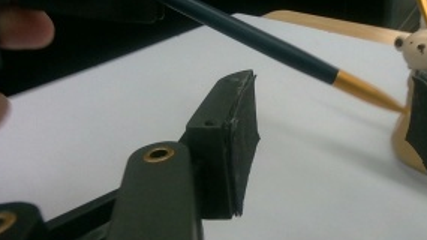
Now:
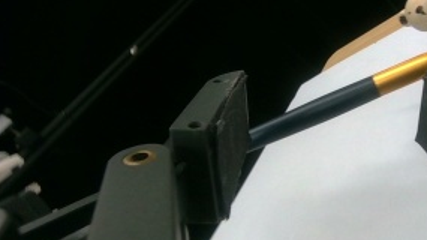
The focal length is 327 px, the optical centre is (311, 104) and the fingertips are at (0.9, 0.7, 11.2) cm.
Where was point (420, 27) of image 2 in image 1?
[407, 59]
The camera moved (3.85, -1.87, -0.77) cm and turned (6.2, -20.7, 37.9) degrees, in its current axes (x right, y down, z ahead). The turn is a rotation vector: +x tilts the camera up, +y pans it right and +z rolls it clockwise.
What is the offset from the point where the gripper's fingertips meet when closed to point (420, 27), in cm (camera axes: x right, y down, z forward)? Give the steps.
In image 1: (407, 59)
Lens distortion: small
Without the rotation = (407, 59) rotated by (-6.2, 20.7, -37.9) degrees = (496, -10)
Disparity in x = 496 - 420 = 76 px
Pixels from centre = 496 - 311 = 185 px
Depth = (focal length * move right - pixels from centre * move ahead) / disparity = (327 * 3.85 - 185 * (-0.77)) / 76 = (1258.95 - (-142.45)) / 76 = 1401.4 / 76 = 18.4 cm
Right of the camera = (x - centre x) * depth / focal length = (420 - 311) * 18.4 / 327 = 6.1 cm
Down from the camera = (y - centre y) * depth / focal length = (27 - 104) * 18.4 / 327 = -4.3 cm
Offset = (right, down, depth) - fingertips = (6.1, -4.3, 18.4) - (0.9, 0.7, 11.2) = (5.2, -5.0, 7.2) cm
Would the fingertips close on that exact spot? no
